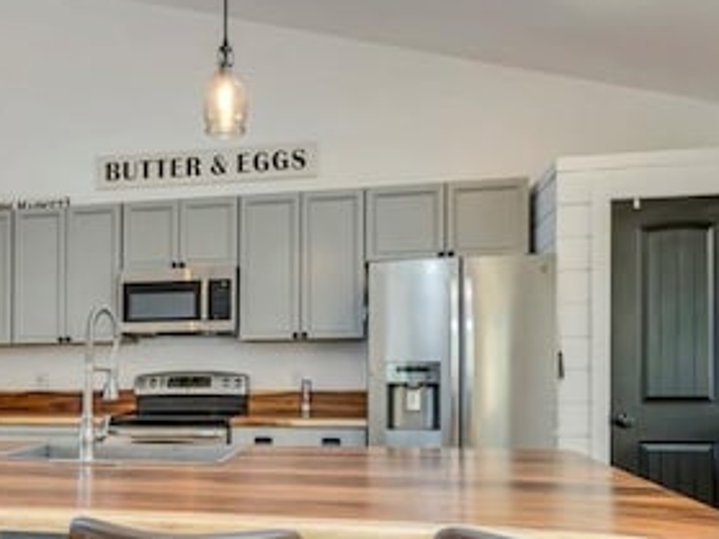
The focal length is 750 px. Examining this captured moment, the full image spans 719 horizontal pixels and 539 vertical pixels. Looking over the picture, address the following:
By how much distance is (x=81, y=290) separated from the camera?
14.0 ft

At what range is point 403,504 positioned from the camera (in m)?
1.41

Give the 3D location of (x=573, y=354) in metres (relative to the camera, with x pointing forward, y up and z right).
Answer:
(3.76, -0.43, 0.99)

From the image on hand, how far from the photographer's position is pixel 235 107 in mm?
2237

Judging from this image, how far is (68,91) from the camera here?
472cm

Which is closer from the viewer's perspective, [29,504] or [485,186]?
[29,504]

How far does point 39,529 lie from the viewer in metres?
1.24

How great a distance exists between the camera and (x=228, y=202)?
4294mm

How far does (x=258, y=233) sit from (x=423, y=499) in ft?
9.70

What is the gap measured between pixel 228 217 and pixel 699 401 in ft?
8.37

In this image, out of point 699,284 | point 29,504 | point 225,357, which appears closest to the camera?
point 29,504

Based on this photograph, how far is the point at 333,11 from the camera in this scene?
4.23m

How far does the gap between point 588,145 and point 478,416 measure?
1.76 m

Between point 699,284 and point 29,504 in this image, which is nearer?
point 29,504

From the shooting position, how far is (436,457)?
2147 mm

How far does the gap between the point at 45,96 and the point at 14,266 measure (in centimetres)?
116

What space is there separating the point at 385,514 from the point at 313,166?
3.44 meters

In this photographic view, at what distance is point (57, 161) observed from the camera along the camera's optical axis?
4.66m

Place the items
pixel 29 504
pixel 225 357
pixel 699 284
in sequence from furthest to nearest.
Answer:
pixel 225 357
pixel 699 284
pixel 29 504

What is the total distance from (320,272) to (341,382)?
2.28ft

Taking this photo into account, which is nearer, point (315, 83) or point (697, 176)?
point (697, 176)

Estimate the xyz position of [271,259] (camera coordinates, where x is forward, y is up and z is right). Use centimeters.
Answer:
(424, 5, -51)

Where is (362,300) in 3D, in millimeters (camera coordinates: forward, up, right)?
(4182, -183, -8)
